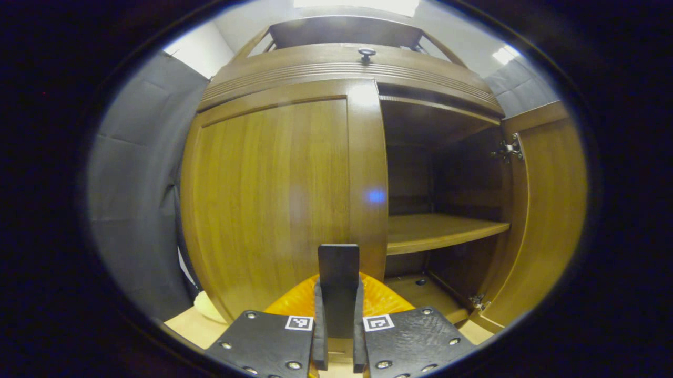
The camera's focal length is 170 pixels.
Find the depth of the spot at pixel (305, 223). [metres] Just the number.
0.133

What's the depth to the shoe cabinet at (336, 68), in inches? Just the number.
5.8

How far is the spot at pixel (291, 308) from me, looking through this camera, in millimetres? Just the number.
77

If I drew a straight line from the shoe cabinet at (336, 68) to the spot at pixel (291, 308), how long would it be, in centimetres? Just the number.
25.9

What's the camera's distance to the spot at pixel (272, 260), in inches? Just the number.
5.3

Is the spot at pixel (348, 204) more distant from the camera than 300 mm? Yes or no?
No.

